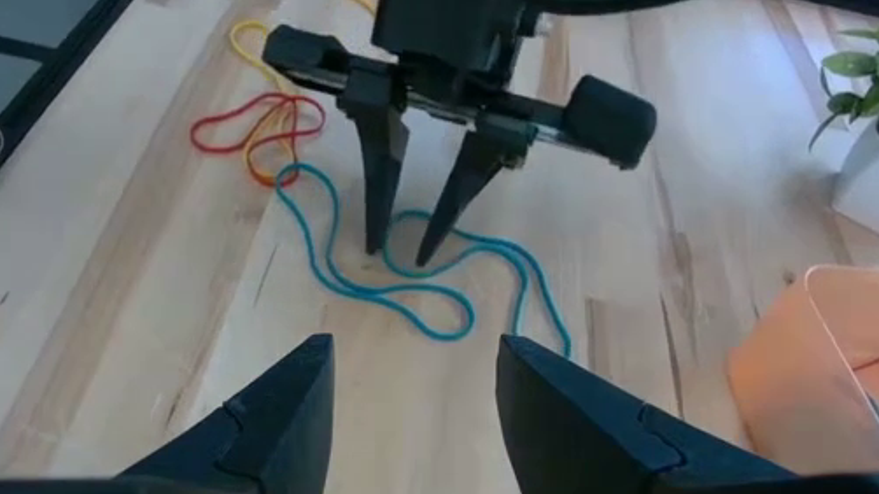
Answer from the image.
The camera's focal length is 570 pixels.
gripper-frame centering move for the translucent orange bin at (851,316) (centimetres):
22.3 to the right; 6.4 down
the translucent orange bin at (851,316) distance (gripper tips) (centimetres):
27.9
